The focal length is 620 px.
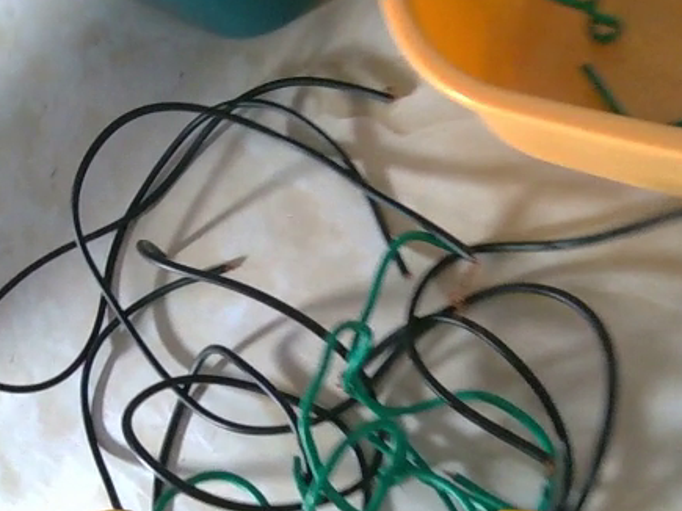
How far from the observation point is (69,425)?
0.25m

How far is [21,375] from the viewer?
0.879ft

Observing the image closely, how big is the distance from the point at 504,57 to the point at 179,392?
0.16 m

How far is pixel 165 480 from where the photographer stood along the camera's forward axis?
0.733ft

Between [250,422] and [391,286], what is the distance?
7.1 cm

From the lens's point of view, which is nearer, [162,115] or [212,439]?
[212,439]

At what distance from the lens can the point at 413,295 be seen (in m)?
0.20

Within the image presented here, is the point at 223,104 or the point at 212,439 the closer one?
the point at 212,439

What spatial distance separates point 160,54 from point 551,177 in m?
0.18

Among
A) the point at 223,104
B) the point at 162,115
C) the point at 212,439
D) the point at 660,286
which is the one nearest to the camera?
the point at 660,286

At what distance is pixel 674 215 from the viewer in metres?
0.18

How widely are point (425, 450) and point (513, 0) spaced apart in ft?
0.48

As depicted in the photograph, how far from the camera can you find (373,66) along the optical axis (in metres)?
0.23

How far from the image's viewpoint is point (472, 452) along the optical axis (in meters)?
0.19

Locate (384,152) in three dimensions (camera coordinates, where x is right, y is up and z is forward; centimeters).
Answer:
(1.5, 3.6, 22.2)

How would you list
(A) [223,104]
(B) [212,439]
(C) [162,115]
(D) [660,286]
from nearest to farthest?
(D) [660,286], (B) [212,439], (A) [223,104], (C) [162,115]

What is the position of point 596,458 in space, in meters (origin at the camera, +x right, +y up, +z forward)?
(0.072, -0.057, 0.172)

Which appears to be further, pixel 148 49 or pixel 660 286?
pixel 148 49

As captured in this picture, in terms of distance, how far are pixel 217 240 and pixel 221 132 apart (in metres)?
0.04

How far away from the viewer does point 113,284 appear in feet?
0.84

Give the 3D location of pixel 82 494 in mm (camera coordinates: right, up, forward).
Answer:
(-107, -98, 241)

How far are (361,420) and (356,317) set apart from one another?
0.115 feet

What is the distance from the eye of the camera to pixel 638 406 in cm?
17.3
